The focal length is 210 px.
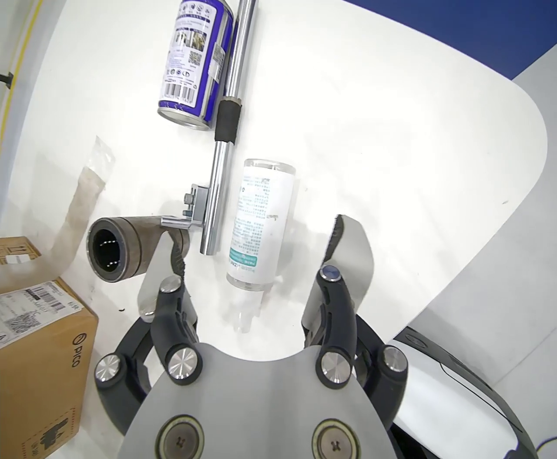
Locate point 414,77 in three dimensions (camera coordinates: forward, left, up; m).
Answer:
(0.133, -0.104, 0.100)

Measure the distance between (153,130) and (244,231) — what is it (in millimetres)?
160

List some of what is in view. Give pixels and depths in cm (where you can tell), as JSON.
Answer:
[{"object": "clear bottle", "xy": [261, 208]}, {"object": "table", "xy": [391, 130], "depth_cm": 14.1}]

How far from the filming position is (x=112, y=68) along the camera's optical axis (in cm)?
23.6

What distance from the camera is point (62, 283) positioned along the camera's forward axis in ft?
0.963

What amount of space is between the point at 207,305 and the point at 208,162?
13.9cm

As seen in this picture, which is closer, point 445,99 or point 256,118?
point 445,99

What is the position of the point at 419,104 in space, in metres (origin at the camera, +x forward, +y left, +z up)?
(0.133, -0.106, 0.081)

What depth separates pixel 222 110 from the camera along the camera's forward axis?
0.555 feet

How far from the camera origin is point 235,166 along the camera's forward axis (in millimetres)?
186

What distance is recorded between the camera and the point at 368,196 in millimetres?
149

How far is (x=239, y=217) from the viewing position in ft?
0.516

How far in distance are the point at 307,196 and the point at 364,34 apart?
128mm

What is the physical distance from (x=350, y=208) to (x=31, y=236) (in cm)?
48.9

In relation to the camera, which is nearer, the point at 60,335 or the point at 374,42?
the point at 374,42

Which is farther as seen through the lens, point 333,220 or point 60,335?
point 60,335

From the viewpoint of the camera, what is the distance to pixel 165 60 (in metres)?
0.207

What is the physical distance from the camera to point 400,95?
0.451 ft
